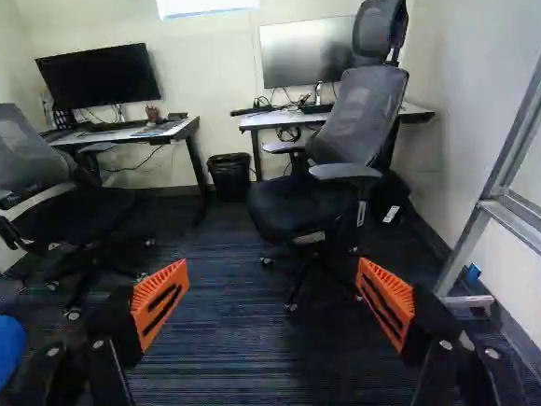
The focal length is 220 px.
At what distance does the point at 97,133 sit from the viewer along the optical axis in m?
1.709

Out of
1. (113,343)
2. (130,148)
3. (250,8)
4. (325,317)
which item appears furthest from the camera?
(130,148)

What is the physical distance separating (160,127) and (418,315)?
189.9cm

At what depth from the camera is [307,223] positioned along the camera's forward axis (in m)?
0.897

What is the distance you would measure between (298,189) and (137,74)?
1472 mm

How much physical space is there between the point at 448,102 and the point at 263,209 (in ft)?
4.052

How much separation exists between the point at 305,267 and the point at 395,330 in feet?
3.802

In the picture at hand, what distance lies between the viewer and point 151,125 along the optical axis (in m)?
1.755

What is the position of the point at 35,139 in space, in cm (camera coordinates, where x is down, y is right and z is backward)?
(-33.4, -123.8, -115.7)

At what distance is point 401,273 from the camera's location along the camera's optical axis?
4.204ft

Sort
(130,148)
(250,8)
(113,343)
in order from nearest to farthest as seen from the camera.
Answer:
(113,343) < (250,8) < (130,148)

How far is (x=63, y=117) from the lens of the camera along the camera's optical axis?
6.173 ft

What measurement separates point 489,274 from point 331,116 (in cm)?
107.9

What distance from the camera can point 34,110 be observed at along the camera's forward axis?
1.734m

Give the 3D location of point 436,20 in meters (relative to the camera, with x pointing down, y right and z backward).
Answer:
(-1.089, 0.986, -1.356)

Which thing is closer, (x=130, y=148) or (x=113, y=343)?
(x=113, y=343)

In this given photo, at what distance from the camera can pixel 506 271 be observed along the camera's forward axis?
957 millimetres

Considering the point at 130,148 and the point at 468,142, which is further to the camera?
the point at 130,148

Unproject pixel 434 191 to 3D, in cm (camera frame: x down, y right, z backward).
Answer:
(-6.9, 104.7, -143.4)

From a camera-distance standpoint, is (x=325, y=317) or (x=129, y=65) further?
(x=129, y=65)

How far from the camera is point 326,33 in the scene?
153.0 centimetres

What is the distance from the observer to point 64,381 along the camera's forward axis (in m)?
0.094

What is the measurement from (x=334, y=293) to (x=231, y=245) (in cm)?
77.2
